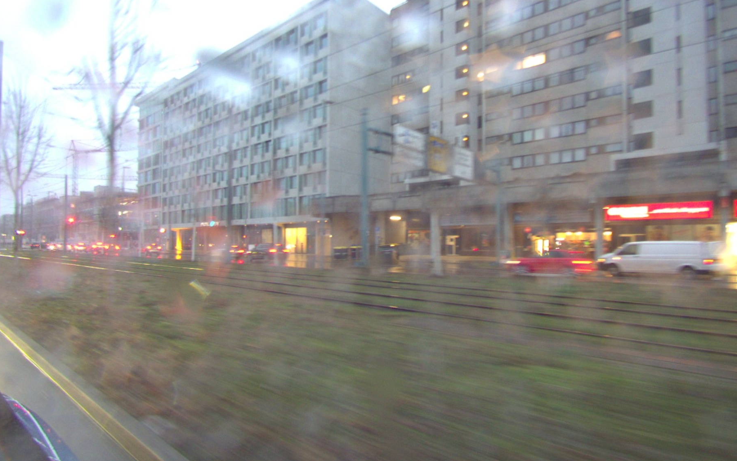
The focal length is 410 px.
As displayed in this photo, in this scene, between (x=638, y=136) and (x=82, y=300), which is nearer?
(x=82, y=300)

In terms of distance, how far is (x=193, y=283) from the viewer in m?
13.3

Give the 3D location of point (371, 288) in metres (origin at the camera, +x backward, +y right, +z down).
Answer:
(-12.35, 0.10, 1.71)

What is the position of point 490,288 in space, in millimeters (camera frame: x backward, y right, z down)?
(-12655, 3781, 1746)

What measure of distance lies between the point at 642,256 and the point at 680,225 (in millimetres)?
13527

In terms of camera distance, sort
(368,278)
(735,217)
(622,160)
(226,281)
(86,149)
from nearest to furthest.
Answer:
1. (86,149)
2. (226,281)
3. (368,278)
4. (735,217)
5. (622,160)

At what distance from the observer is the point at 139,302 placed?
954 centimetres

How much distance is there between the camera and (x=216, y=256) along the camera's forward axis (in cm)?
4343

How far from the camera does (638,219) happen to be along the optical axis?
29.1m

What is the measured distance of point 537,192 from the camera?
32407 mm

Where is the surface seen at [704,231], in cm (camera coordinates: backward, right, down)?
(-3109, 2544, 10)

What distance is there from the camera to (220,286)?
495 inches

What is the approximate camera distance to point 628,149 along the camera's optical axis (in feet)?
131

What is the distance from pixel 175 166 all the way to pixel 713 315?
277 ft

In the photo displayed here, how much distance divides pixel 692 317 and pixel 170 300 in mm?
11012

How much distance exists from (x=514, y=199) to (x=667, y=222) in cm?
1191

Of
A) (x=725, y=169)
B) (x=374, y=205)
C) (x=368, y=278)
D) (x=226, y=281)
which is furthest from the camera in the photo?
(x=374, y=205)

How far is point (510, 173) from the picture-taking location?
1857 inches

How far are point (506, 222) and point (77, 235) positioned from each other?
161 ft

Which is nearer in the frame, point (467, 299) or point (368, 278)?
point (467, 299)

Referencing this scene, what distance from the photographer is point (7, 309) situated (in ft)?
26.5

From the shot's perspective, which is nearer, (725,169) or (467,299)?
(467,299)

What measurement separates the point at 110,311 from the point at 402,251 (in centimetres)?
4046
